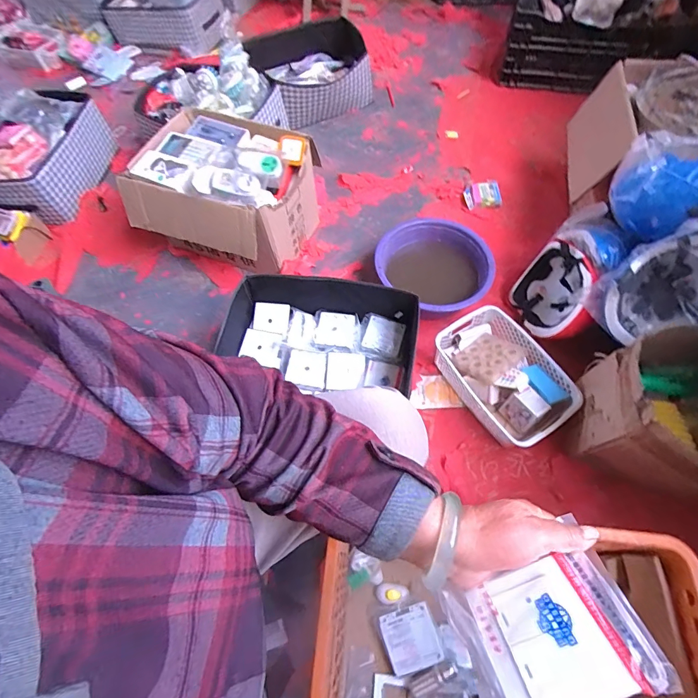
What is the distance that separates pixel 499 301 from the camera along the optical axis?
1.033 m

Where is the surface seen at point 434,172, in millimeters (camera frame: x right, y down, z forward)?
(288, -592, 1300)

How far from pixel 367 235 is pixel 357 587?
2.987 ft

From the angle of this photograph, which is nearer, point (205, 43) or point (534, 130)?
point (534, 130)

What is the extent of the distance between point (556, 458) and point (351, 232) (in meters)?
0.825

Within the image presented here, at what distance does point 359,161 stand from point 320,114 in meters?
0.266

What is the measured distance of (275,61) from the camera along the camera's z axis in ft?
5.003

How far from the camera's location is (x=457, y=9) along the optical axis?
175.3 cm

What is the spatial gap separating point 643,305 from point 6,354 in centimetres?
96.2

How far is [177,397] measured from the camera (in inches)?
9.03

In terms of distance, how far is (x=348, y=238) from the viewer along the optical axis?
1.185 m

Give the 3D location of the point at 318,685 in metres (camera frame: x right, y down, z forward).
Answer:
(-0.035, 0.389, 0.447)

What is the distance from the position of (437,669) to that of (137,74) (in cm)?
241.3

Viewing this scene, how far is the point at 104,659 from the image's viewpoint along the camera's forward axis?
0.186 meters

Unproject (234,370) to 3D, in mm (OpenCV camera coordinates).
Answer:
(-95, 18, 320)

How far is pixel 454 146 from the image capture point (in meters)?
1.357

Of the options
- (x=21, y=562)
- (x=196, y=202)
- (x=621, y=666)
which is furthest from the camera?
(x=196, y=202)

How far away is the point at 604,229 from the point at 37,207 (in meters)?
1.603

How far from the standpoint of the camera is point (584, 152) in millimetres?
1122

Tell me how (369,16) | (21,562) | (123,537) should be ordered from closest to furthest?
1. (21,562)
2. (123,537)
3. (369,16)

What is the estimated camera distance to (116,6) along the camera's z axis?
190.5cm

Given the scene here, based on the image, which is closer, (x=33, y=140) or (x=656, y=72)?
(x=656, y=72)
